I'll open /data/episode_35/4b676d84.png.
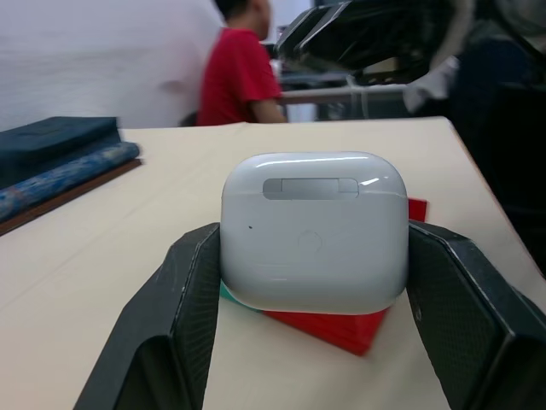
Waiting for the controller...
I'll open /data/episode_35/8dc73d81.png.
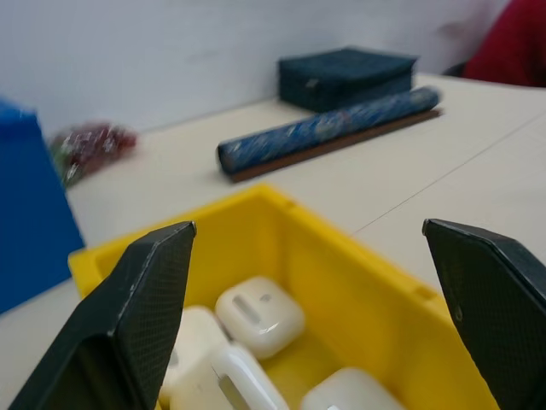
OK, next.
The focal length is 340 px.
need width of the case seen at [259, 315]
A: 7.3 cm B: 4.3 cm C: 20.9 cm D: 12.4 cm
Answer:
B
